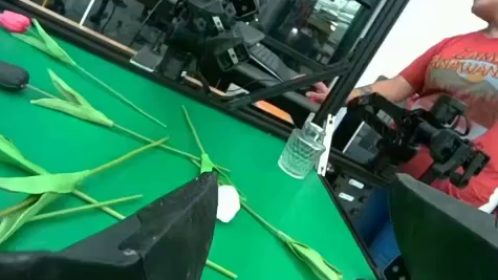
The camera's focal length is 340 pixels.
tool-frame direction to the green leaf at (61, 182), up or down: down
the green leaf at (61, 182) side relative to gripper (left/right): left
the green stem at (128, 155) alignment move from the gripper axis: left by 19.1 centimetres; down by 12.3 centimetres
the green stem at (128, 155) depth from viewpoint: 43.0 centimetres
